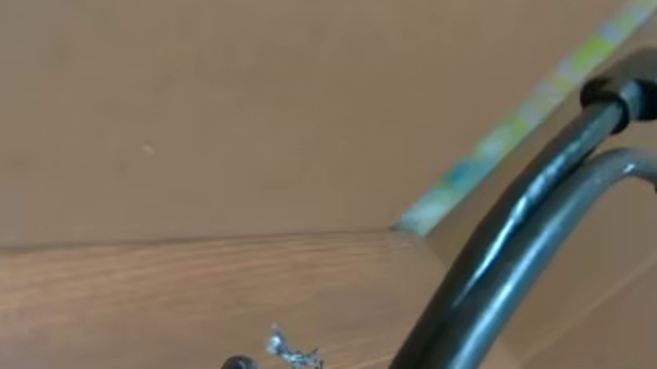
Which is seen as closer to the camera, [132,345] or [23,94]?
[23,94]

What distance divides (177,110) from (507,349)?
0.597 metres

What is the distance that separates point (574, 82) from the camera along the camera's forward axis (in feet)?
2.797

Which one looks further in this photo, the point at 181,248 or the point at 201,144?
the point at 181,248

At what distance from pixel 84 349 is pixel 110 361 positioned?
0.021 m

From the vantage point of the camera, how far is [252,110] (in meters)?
0.536

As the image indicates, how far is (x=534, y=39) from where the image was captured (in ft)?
2.370

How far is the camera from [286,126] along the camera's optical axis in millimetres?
582

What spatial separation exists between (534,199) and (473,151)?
2.655ft

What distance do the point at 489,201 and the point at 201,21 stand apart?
59.2 centimetres

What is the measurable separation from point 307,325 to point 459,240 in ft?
1.173

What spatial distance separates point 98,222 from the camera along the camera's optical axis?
0.531 meters

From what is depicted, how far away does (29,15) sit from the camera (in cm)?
35.2

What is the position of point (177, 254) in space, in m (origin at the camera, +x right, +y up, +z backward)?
(-0.142, -0.065, -0.610)

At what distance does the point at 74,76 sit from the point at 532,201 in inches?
14.89

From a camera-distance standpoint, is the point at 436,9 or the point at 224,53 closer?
the point at 224,53

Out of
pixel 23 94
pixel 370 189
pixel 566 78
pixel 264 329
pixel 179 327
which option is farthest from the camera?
pixel 566 78

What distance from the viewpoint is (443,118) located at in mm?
748

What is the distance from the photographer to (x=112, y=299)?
52.3cm

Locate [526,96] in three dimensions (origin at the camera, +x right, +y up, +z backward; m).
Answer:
(0.244, 0.110, -0.831)

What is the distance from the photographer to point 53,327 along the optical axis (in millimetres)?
469

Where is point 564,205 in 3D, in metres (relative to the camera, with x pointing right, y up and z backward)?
(0.028, -0.002, -0.080)

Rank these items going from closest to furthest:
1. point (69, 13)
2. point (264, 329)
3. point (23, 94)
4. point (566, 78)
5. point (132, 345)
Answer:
point (69, 13) → point (23, 94) → point (132, 345) → point (264, 329) → point (566, 78)
